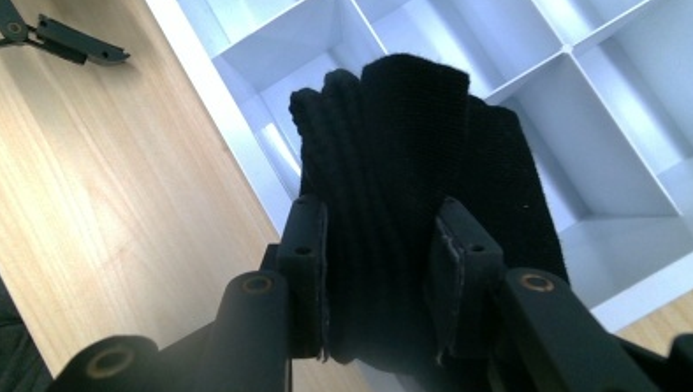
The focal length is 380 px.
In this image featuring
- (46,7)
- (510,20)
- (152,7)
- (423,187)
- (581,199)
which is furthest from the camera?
(46,7)

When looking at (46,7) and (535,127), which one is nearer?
(535,127)

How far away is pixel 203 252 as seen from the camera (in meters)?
0.207

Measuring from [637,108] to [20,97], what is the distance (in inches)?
13.30

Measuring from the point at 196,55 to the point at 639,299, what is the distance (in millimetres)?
160

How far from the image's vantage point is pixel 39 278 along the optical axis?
8.30 inches

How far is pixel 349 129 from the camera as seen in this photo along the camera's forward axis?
99 mm

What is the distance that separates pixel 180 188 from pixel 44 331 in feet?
0.366

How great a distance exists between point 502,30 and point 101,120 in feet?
0.713

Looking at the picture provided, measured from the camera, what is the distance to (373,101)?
9.7 cm

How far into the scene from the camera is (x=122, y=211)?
21.0cm

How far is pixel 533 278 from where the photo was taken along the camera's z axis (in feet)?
0.228

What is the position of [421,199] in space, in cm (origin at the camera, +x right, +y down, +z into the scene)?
(1.8, 0.1, 9.2)

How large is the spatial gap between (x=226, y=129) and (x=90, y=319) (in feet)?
0.524

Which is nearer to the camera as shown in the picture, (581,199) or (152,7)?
(152,7)

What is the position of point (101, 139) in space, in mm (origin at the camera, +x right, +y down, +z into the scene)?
(-139, -32, 213)

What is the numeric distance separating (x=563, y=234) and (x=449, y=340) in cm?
14.0

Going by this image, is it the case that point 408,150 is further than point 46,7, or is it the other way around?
point 46,7

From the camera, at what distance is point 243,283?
0.069 m

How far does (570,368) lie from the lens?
0.049m

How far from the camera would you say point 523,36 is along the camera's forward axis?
0.548ft

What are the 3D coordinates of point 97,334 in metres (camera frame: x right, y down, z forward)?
(-0.138, 0.077, 0.207)

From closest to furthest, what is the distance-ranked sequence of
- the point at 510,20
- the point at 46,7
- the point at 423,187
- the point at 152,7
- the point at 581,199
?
the point at 423,187 → the point at 152,7 → the point at 510,20 → the point at 581,199 → the point at 46,7
